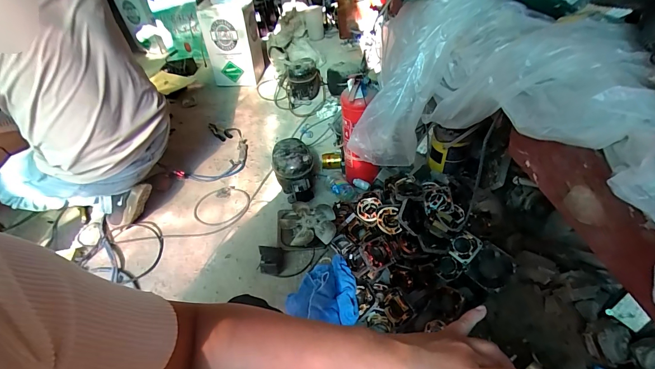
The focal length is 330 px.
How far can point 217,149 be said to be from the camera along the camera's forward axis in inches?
57.30

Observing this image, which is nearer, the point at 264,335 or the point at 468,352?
the point at 468,352

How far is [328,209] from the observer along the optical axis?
108.9cm

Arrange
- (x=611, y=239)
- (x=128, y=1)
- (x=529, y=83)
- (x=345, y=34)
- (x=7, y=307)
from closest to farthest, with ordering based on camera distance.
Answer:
(x=7, y=307) < (x=611, y=239) < (x=529, y=83) < (x=128, y=1) < (x=345, y=34)

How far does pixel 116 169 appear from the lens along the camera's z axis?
0.957m

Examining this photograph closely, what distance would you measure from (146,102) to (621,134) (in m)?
1.079

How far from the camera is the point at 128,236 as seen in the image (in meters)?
1.119

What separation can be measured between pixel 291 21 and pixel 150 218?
1.668 metres

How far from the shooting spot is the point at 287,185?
3.821ft

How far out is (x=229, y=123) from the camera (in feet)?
5.140

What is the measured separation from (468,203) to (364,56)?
1.269 m

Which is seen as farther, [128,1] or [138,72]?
[128,1]

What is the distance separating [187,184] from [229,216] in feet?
0.893

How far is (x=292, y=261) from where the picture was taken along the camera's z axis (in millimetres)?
1037

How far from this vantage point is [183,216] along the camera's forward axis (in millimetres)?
1188

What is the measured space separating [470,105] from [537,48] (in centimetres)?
12.7

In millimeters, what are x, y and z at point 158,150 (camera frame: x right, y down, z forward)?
(-570, -114, 1090)

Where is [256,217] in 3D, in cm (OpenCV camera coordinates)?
(-25.2, 11.7, 115.5)

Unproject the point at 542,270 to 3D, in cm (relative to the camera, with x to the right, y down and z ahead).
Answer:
(55.7, 22.3, 85.6)

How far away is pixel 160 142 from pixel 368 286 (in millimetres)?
808

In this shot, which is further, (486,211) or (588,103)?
(486,211)

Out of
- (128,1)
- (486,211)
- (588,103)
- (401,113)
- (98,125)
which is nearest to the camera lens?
(588,103)

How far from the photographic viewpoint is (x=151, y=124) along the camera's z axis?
982 mm
